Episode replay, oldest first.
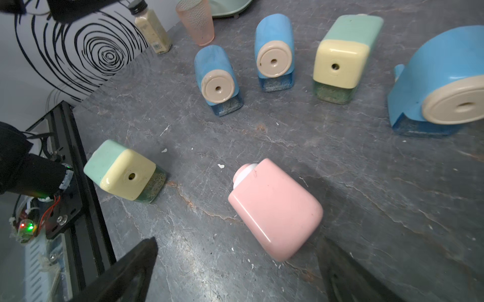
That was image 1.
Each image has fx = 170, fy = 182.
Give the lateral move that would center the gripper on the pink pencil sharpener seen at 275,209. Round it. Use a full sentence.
The side-to-side move that centers the gripper on the pink pencil sharpener seen at 275,209 is 3 centimetres right.
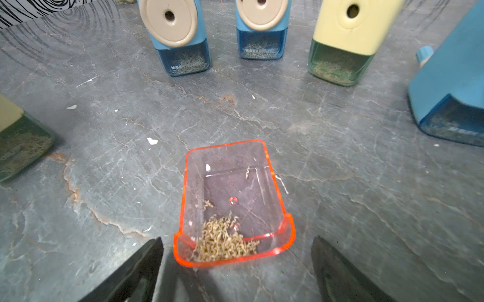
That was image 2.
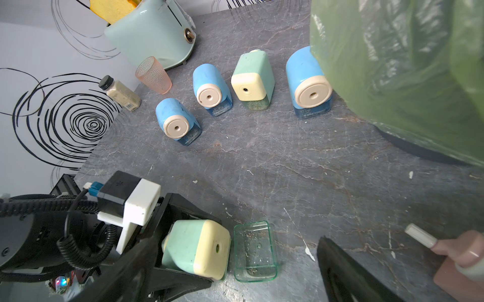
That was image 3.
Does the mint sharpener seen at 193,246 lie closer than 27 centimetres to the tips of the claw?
Yes.
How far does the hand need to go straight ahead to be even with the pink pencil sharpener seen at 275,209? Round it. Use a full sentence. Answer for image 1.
Looking down the gripper's axis, the fingertips are behind the pink pencil sharpener seen at 275,209 by 4 centimetres.
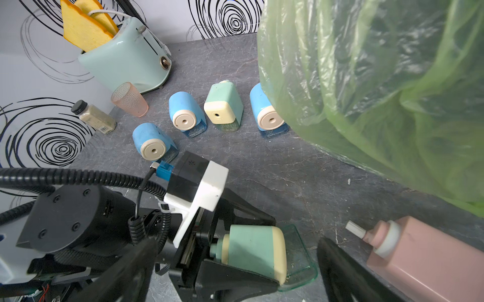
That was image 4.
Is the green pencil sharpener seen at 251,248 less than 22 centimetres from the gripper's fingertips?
Yes.
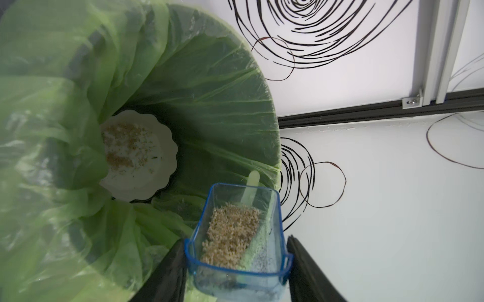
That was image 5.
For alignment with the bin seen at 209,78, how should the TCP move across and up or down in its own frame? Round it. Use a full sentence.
For a straight-on approach to the bin seen at 209,78, shift the end effector 3 centimetres left and 7 centimetres up.
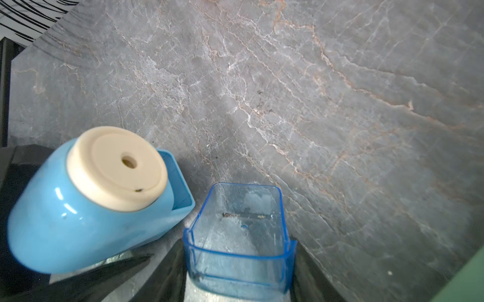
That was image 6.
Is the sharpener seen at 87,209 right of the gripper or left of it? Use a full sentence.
The sharpener seen at 87,209 is positioned to the gripper's left.
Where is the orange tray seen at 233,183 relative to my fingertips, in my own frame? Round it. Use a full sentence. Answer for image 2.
In gripper coordinates, the offset from the fingertips to the orange tray seen at 233,183 is 0 centimetres left, 1 centimetre up and 4 centimetres forward.
